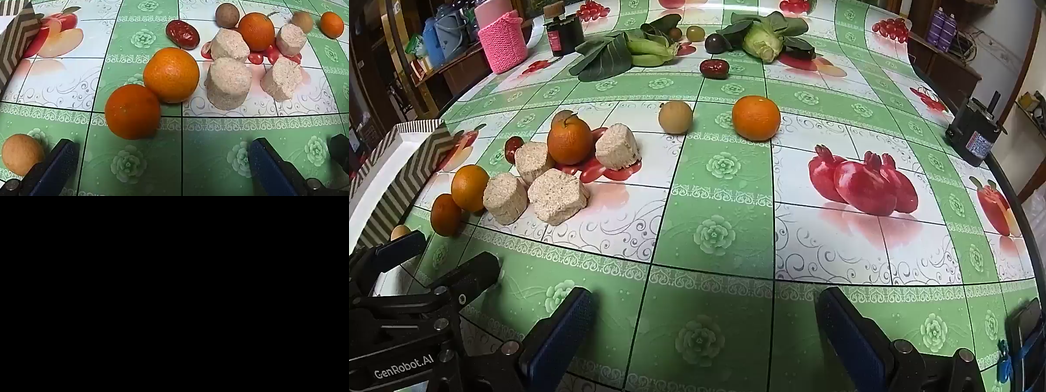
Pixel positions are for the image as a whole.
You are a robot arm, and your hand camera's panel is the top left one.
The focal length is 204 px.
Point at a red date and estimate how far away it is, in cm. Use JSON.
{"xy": [182, 34], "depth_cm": 15.0}
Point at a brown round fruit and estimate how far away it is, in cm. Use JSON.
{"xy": [226, 15], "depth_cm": 16.0}
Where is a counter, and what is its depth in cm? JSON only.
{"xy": [146, 195], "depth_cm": 9.6}
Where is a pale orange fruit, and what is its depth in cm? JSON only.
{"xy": [22, 154], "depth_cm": 8.7}
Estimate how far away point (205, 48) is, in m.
0.158
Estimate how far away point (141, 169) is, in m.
0.105
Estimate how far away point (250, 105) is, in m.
0.129
